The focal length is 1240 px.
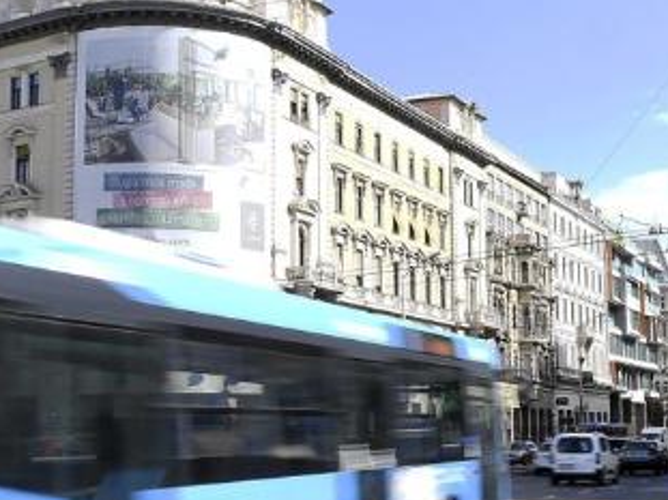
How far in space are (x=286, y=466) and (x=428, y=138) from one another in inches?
2553

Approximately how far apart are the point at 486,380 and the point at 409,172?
56153 millimetres

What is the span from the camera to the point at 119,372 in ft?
24.7

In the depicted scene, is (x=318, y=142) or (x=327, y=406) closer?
(x=327, y=406)

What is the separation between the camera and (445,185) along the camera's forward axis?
75707 millimetres

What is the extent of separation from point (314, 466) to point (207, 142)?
41414 mm

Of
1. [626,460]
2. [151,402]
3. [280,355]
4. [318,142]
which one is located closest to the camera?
[151,402]

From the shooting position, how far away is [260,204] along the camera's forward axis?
174ft

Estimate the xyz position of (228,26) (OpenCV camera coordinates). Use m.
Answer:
(-4.44, -9.33, 52.61)

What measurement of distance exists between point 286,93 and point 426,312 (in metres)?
18.2

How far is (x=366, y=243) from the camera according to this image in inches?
2539

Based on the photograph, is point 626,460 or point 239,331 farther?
point 626,460

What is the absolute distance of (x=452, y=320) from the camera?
72.3 m

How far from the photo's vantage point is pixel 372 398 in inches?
447

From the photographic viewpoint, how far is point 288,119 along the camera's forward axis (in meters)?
56.7

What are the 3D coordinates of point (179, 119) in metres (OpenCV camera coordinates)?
(-6.31, -5.31, 50.80)

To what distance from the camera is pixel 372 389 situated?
1135 cm

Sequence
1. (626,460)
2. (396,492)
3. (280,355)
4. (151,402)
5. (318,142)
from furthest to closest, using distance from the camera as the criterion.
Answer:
(318,142) → (626,460) → (396,492) → (280,355) → (151,402)

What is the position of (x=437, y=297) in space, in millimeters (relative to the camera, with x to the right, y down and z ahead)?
(5961, 2771, 72255)

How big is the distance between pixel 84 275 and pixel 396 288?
59509mm

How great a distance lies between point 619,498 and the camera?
107ft

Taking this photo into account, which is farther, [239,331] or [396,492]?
[396,492]

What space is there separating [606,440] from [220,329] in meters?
38.2
